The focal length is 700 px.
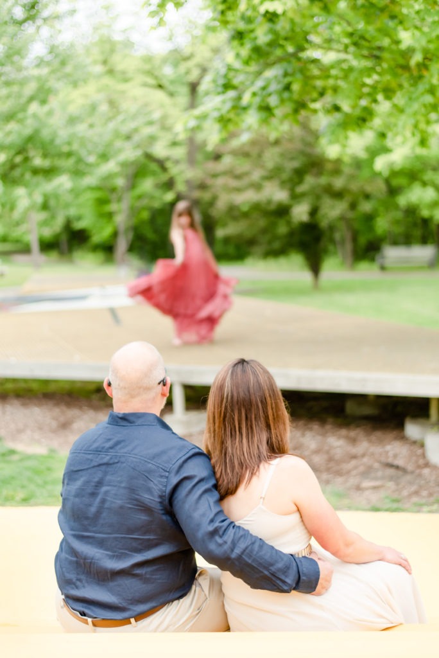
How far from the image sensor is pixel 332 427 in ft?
23.2

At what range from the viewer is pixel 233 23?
21.7 ft

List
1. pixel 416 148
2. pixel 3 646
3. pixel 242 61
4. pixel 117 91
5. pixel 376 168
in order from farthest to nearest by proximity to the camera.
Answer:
pixel 117 91
pixel 376 168
pixel 416 148
pixel 242 61
pixel 3 646

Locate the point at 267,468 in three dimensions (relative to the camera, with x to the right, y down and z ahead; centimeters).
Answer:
(16, 46, 228)

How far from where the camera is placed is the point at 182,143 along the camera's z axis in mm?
28578

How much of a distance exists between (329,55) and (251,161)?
791 cm

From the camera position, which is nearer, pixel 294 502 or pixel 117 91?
pixel 294 502

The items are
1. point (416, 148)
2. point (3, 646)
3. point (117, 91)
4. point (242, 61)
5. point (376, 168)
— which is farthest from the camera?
point (117, 91)

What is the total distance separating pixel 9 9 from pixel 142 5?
8.85 metres

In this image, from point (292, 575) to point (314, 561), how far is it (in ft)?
0.34

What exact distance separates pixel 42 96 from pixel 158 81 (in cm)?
1085

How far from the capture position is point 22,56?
13.3m

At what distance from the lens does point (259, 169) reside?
18.5 meters

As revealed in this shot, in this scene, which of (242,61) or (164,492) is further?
(242,61)

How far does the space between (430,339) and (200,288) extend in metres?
3.03

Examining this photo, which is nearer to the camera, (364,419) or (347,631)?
(347,631)

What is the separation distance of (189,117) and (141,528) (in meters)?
5.79

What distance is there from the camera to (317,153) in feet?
60.1

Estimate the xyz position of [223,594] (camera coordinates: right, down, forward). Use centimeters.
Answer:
(1, 97, 255)

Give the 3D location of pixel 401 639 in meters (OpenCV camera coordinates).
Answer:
(0.55, 0.94, 2.12)

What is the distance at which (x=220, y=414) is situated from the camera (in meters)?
2.36

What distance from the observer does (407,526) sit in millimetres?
3916

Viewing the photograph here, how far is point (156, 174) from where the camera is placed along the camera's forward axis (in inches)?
1465
